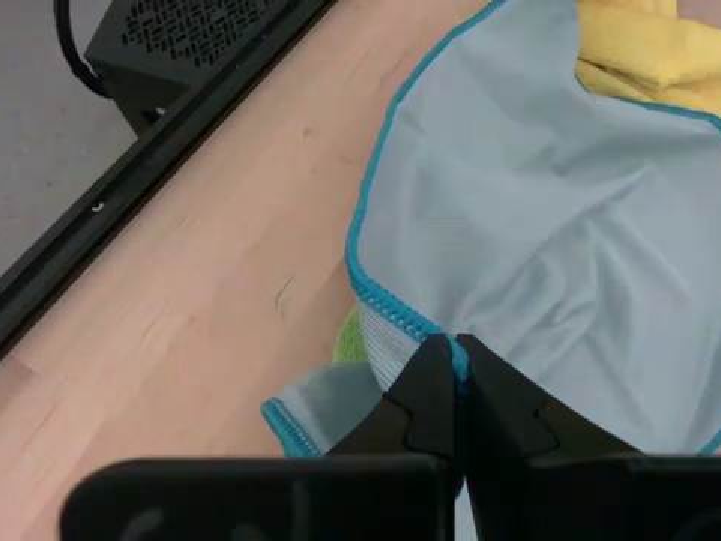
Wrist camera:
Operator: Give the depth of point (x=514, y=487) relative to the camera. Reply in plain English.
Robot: Somewhere near 6.1 cm.
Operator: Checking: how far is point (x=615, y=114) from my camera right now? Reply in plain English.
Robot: Roughly 30.8 cm.
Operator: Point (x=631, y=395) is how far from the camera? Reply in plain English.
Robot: 28.4 cm or so.
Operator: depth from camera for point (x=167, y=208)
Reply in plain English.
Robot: 29.8 cm from the camera.
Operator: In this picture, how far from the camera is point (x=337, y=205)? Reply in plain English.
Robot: Close to 30.8 cm.
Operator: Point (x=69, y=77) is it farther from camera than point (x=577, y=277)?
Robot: yes
